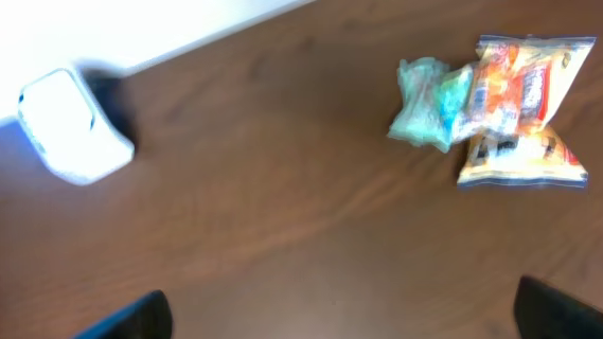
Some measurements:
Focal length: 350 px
The estimated width of the white scanner is 10 cm.
As the crow flies, the white scanner located at (71, 126) to the crumpled green packet located at (427, 101) is 46 cm.
The crumpled green packet lies at roughly 45 cm from the camera.
The camera is separated from the white scanner by 44 cm.
